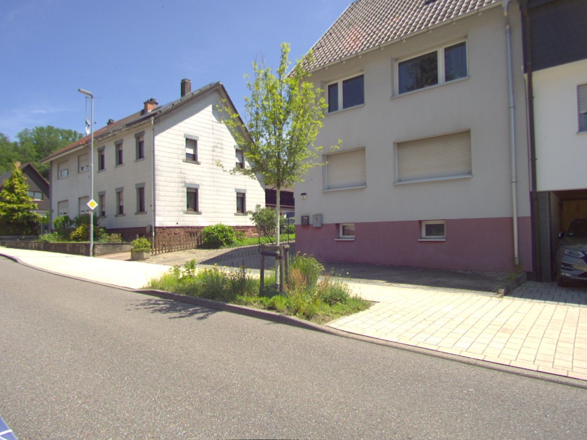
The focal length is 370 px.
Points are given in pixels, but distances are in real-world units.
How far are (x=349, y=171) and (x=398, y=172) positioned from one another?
1765 millimetres

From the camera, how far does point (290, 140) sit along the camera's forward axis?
6.59m

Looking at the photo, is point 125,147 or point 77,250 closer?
point 77,250

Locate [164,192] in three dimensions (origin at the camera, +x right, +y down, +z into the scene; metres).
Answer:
(-7.41, -1.52, 20.42)

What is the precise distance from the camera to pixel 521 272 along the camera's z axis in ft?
32.2

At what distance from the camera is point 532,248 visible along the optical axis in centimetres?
971

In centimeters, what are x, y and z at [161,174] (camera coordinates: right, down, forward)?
(-752, -252, 2034)

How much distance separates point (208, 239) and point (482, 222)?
40.8 ft

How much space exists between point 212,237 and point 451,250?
11194 millimetres

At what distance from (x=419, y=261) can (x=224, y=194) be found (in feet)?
51.1

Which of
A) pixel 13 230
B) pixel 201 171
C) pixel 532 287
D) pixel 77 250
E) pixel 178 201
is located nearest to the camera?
pixel 532 287

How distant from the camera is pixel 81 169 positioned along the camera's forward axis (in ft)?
87.2

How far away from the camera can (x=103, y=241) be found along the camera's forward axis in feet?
62.1

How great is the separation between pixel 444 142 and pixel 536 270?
413cm

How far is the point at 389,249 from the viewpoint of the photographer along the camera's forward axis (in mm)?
11917

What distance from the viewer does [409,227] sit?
1156cm

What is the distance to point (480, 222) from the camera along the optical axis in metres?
10.4

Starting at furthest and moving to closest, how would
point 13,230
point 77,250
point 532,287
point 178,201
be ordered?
point 13,230 → point 178,201 → point 77,250 → point 532,287

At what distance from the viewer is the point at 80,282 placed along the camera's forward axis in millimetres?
9787

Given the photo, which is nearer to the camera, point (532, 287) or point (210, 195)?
point (532, 287)

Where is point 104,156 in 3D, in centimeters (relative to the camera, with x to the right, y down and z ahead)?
(-1275, -416, 2372)

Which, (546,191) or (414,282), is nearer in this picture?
(414,282)

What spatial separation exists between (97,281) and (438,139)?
1066 cm
